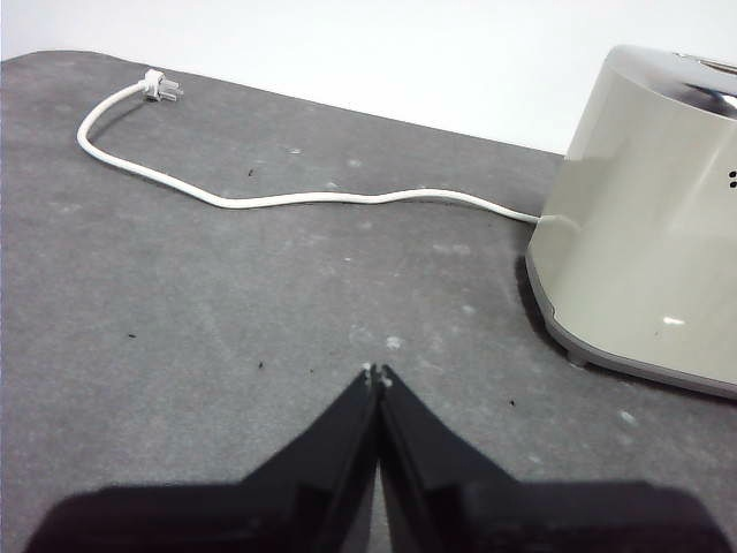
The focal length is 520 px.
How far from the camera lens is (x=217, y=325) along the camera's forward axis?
0.324m

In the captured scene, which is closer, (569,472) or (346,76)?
(569,472)

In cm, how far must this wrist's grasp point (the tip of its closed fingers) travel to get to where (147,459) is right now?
16.3

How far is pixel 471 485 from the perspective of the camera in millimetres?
57

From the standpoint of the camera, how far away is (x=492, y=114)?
2.438ft

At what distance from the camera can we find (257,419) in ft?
0.888

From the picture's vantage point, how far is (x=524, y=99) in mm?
727

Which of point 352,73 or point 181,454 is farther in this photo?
point 352,73

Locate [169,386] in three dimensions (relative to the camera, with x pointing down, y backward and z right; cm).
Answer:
(5.8, -27.9, -11.0)

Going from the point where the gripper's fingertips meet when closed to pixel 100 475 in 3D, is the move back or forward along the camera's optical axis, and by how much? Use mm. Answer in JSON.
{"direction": "forward", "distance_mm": 100}

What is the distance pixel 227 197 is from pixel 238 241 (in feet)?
0.243

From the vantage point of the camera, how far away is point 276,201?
0.465m

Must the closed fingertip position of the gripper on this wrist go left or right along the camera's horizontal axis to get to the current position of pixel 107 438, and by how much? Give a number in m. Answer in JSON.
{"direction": "left", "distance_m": 0.127}

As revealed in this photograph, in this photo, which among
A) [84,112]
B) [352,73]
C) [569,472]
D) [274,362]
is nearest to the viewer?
[569,472]

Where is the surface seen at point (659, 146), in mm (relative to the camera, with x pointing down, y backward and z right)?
(-68, -272, 146)

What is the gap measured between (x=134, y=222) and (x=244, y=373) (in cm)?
18.3

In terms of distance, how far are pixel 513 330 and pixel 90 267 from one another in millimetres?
292

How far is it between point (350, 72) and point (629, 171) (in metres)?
0.528

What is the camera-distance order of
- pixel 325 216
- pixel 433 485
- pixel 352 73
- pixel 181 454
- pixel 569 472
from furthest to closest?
pixel 352 73 > pixel 325 216 > pixel 569 472 > pixel 181 454 > pixel 433 485

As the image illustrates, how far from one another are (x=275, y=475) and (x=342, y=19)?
2.363 feet

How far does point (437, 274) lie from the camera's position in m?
0.419

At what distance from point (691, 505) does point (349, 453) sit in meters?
0.051

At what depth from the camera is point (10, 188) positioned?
413mm

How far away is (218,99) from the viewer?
67.9 cm

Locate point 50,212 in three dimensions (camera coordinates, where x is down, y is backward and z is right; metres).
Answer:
(-0.049, -0.395, -0.246)

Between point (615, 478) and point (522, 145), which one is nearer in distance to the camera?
point (615, 478)

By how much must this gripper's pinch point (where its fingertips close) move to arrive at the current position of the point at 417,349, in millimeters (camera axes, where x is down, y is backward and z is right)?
(20, -206, 26)
